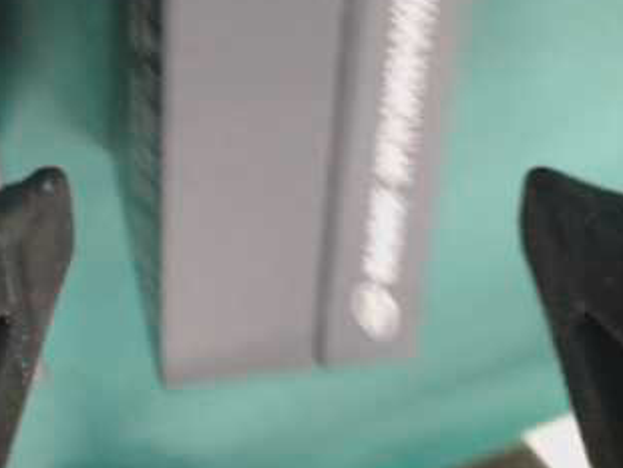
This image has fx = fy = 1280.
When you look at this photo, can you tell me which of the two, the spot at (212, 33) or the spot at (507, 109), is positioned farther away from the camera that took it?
the spot at (507, 109)
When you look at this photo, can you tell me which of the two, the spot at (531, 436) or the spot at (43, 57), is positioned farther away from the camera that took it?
the spot at (531, 436)
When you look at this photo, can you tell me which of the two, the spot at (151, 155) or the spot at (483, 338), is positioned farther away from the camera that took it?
the spot at (483, 338)
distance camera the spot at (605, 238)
13.5 cm
